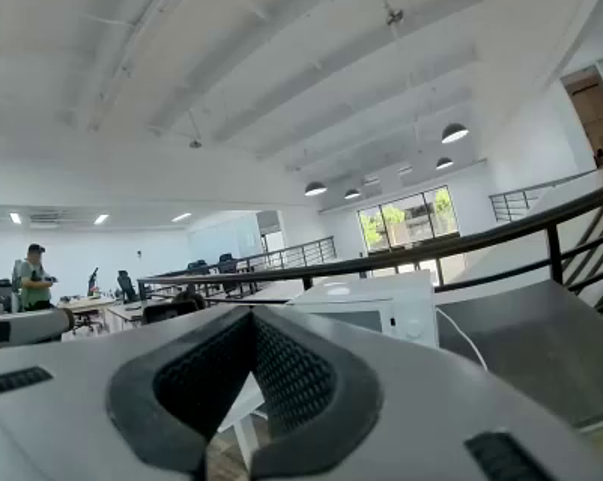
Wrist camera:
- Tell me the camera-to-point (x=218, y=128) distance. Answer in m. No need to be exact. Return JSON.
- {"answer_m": 4.2}
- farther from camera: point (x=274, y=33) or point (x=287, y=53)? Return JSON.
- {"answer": "point (x=287, y=53)"}
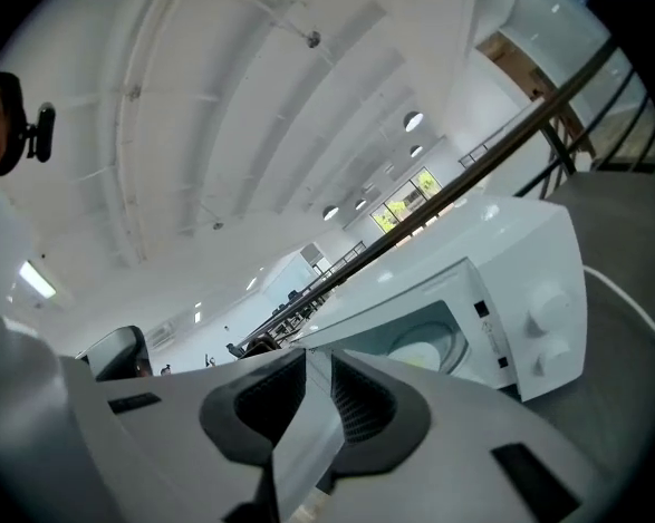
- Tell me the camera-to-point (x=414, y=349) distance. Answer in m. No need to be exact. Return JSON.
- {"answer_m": 0.4}
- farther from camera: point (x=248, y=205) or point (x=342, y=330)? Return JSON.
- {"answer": "point (x=248, y=205)"}
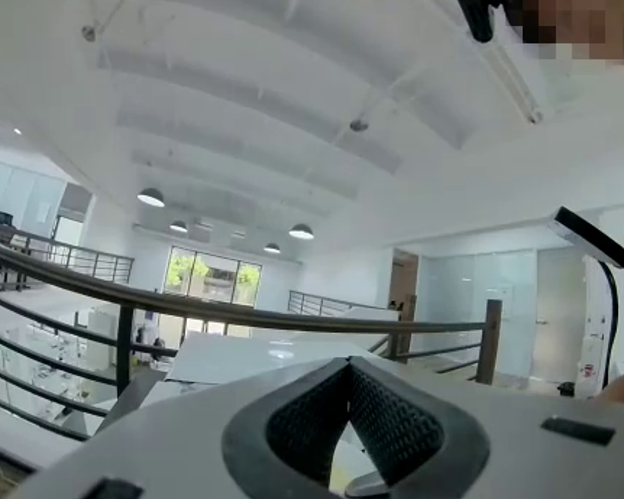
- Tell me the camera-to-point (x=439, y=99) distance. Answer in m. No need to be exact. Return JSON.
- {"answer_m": 2.3}
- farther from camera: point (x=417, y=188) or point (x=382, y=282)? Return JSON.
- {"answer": "point (x=382, y=282)"}
